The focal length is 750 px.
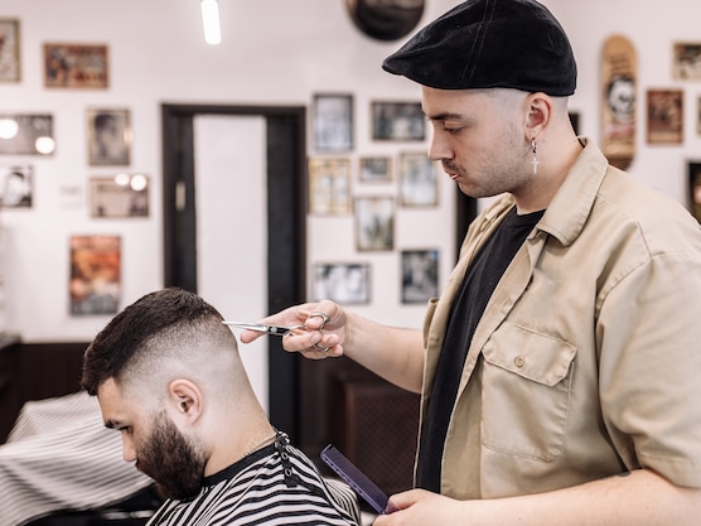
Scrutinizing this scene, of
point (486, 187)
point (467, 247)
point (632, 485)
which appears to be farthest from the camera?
point (467, 247)

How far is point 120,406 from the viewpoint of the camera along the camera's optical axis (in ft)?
4.37

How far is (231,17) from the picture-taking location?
4.11 metres

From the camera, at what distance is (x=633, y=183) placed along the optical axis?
119 centimetres

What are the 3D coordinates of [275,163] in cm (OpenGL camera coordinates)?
(-43, 57, -428)

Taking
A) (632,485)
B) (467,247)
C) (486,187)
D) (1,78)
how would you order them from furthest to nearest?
(1,78), (467,247), (486,187), (632,485)

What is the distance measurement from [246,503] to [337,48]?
10.9 feet

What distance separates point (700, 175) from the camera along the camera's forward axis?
4.49 metres

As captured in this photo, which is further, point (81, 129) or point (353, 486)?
point (81, 129)

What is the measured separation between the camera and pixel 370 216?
14.0ft

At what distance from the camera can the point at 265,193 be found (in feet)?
14.0

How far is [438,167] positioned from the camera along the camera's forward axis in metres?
4.34

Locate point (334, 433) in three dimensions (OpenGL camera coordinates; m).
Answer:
(-0.09, -0.96, -4.25)

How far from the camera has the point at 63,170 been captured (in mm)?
4047

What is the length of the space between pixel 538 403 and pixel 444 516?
0.22 metres

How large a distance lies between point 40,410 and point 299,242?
1.77 metres

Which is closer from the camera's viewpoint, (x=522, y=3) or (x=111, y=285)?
(x=522, y=3)

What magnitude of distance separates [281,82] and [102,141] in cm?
103

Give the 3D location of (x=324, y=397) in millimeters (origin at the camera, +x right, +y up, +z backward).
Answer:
(-149, -777, -4314)

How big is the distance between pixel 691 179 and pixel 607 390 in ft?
12.6

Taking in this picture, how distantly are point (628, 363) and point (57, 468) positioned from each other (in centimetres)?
184

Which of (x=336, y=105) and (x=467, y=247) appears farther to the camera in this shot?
(x=336, y=105)

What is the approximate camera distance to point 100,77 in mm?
4036
